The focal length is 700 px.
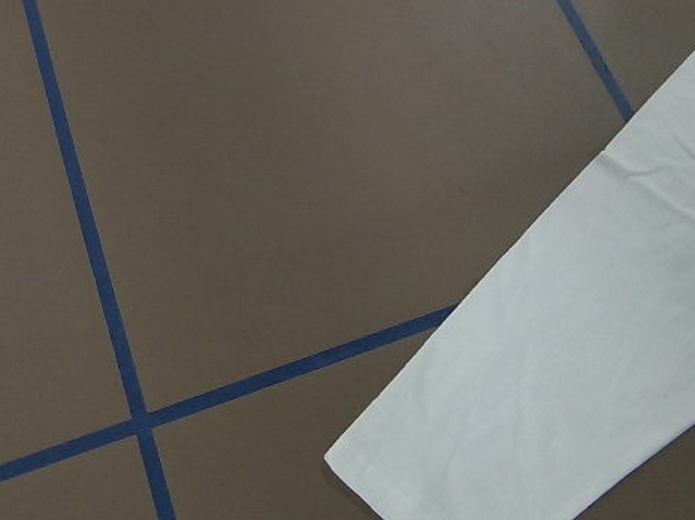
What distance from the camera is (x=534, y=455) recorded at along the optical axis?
44.4 cm

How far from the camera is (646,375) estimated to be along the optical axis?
0.465 meters

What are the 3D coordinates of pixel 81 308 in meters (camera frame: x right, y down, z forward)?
(-0.177, 0.032, 0.457)

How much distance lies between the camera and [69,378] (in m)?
0.442

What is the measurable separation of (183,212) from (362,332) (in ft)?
0.494

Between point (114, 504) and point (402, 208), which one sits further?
point (402, 208)

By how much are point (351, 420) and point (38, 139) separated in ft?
0.983

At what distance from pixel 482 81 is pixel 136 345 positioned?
12.52 inches

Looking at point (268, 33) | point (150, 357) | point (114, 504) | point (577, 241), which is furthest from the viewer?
point (268, 33)

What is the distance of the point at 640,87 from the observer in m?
0.538

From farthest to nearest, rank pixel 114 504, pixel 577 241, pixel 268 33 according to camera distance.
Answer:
pixel 268 33 → pixel 577 241 → pixel 114 504

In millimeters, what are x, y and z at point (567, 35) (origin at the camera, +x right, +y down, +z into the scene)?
(172, -177, 550)

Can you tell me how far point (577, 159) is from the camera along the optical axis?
0.515 meters

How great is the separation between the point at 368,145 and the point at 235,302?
0.151 metres

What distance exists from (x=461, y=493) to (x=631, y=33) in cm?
37.7

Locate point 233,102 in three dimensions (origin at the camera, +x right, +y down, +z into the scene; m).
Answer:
(-0.085, -0.118, 0.514)

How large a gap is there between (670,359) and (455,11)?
11.97 inches

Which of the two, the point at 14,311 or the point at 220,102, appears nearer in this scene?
the point at 14,311

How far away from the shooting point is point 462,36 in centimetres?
54.4

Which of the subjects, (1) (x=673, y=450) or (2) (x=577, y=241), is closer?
(1) (x=673, y=450)

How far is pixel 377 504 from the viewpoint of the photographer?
0.429 metres

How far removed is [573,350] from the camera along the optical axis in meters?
0.468

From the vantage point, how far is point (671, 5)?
0.565m
